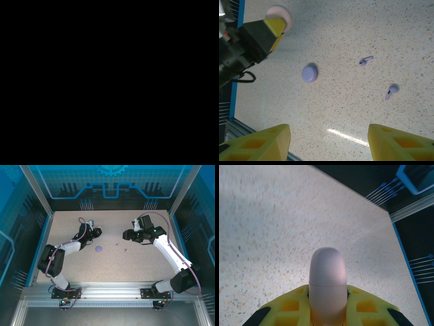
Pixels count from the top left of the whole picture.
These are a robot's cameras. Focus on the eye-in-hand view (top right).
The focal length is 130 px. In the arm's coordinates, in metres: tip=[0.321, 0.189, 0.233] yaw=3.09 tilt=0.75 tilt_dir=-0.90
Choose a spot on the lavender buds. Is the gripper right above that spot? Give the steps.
Lavender buds: at (365, 61)
Where the gripper would land: (382, 104)
Error right in the picture ≈ -0.032 m
Error up in the picture ≈ 0.095 m
Picture right, in the arm's axes = (cos(yaw), sin(yaw)) = (cos(3.09), sin(3.09)) = (-0.999, 0.052)
Picture up, in the arm's axes = (-sin(yaw), cos(yaw)) = (-0.052, -0.999)
Move = error right · picture right + error up · picture up = -0.032 · (-0.999, 0.052) + 0.095 · (-0.052, -0.999) = (0.027, -0.097) m
New position = tip + move = (0.321, 0.189) + (0.027, -0.097) = (0.348, 0.092) m
Length of the move = √(0.027² + (-0.097)²) = 0.101 m
Lined up (within 0.02 m)? 0.101 ≥ 0.02, so no
